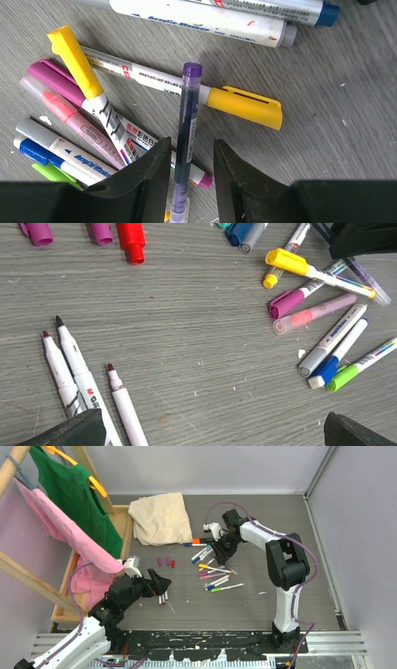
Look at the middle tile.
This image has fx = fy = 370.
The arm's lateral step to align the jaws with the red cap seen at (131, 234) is 5.4 cm left.
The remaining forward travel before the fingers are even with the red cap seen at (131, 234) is 14.0 cm.
